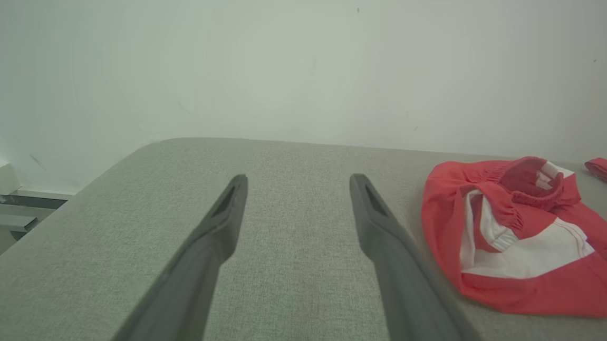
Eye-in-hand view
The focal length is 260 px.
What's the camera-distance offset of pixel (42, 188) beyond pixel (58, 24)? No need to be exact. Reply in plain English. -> The front-to-back separation from pixel (58, 24) back to pixel (42, 188) is 18 centimeters.
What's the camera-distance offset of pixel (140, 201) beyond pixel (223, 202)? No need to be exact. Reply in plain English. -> The front-to-back separation from pixel (223, 202) back to pixel (140, 201) is 22 centimeters.
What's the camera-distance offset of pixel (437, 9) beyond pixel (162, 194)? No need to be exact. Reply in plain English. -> The front-to-back separation from pixel (162, 194) back to pixel (437, 9) is 21 centimeters.
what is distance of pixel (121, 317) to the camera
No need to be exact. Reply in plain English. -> From the viewpoint of this photo, pixel (121, 317) is 19 centimeters away.
